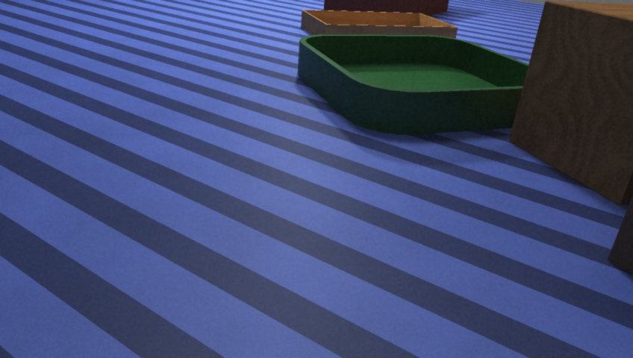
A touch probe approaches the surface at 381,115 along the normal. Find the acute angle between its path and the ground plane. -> 0 deg
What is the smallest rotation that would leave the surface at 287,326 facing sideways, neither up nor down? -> 90 deg
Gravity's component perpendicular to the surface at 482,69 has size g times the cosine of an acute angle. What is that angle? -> 90 deg
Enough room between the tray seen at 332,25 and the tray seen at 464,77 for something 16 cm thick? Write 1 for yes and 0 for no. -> 0
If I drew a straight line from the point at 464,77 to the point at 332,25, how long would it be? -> 19 cm
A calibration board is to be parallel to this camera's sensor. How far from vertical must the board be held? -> 26 deg
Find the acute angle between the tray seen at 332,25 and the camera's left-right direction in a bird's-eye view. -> 18 deg
